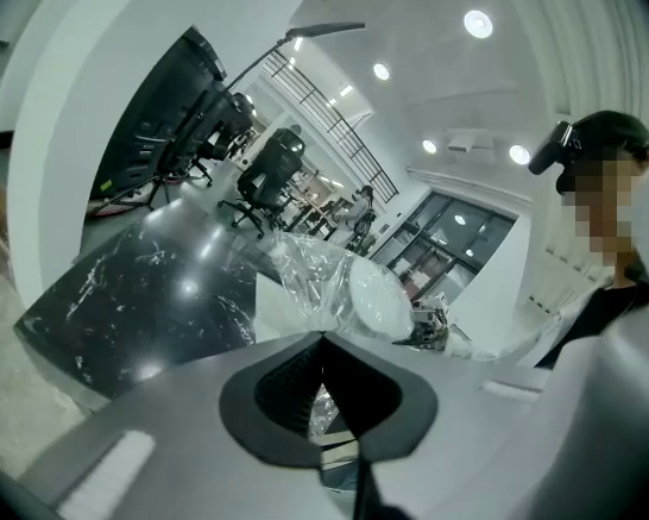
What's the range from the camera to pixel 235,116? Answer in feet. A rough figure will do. roughly 5 ft
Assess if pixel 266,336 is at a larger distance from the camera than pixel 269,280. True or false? false
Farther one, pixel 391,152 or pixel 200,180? pixel 391,152
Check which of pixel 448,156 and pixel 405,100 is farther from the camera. pixel 448,156
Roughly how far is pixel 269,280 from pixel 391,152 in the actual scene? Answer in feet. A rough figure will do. roughly 24 ft
